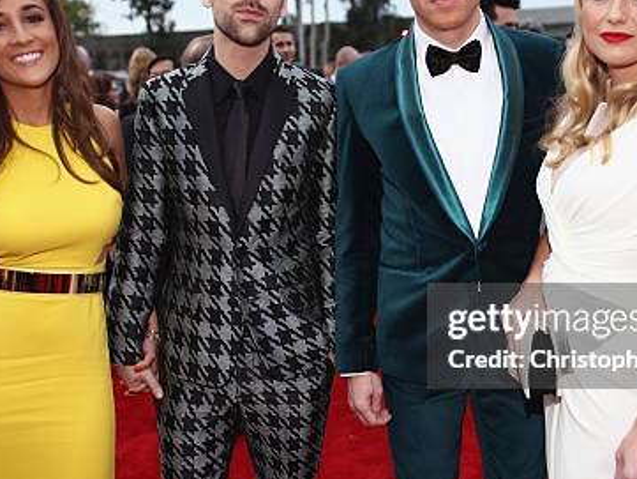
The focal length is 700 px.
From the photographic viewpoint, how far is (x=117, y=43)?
1973 inches

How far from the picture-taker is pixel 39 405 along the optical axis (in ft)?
6.99

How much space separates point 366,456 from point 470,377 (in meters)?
2.04

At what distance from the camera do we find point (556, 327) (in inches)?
75.1

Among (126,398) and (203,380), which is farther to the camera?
(126,398)

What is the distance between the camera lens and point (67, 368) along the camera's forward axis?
7.10ft

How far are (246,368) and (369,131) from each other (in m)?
0.82

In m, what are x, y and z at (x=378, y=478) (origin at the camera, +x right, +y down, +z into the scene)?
(0.32, 1.25, 3.74)

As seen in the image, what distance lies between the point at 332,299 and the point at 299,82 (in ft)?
2.30

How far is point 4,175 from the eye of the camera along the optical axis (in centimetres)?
211

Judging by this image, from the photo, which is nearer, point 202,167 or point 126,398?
point 202,167

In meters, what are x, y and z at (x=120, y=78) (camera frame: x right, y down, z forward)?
(-7.88, -6.41, 27.96)

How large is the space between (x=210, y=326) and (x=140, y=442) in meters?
2.37

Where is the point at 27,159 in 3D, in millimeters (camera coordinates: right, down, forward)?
(-888, -243, 2150)

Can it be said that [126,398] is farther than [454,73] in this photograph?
Yes

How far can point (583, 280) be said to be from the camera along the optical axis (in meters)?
1.81

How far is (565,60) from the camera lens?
6.51 feet

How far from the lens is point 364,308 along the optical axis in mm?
2149

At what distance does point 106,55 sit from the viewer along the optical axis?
50428 millimetres

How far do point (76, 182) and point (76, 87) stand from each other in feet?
1.08

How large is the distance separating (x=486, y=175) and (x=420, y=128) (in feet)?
0.78
